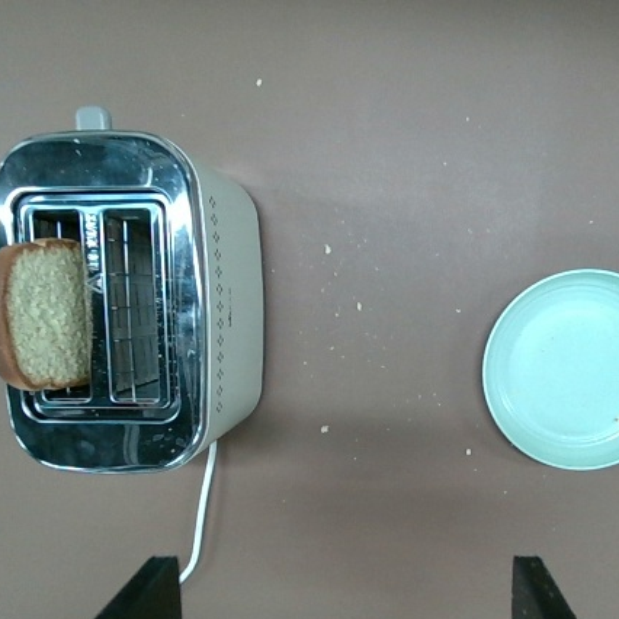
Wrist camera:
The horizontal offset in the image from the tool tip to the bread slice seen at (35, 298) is 22.5 cm to the left.
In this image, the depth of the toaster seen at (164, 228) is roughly 39.1 cm.
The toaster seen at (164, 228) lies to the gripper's left.
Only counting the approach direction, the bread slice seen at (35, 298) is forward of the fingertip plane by 22.0 cm.
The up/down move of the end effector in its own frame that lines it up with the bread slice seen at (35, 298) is 8.1 cm up.
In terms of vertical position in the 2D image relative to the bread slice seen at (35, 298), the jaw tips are further down.
